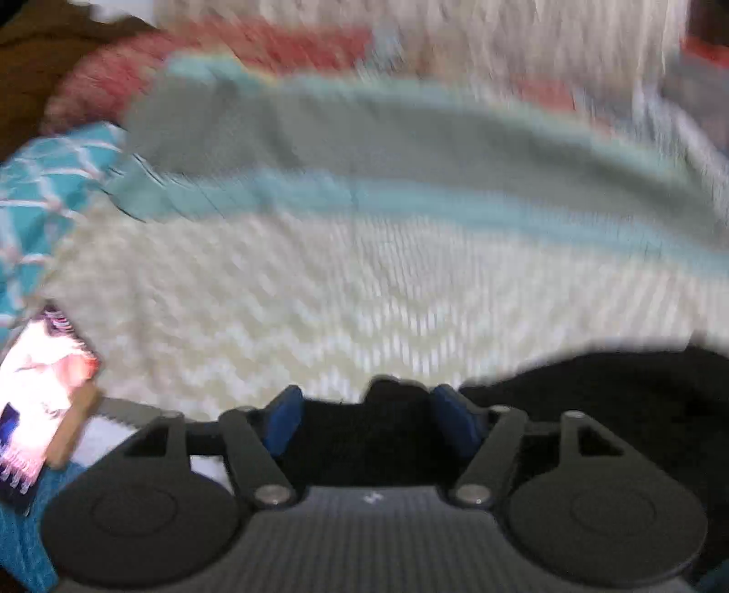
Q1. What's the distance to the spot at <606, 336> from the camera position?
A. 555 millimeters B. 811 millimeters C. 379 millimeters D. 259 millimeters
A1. D

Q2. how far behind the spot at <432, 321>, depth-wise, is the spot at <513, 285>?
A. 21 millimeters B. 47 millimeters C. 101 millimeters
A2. B

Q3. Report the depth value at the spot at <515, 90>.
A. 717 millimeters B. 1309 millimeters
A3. A

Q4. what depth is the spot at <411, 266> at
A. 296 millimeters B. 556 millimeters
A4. A

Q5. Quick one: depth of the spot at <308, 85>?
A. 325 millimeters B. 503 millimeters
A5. B

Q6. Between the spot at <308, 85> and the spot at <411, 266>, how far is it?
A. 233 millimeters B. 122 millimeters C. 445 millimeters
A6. C

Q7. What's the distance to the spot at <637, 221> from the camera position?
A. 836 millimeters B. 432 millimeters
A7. B

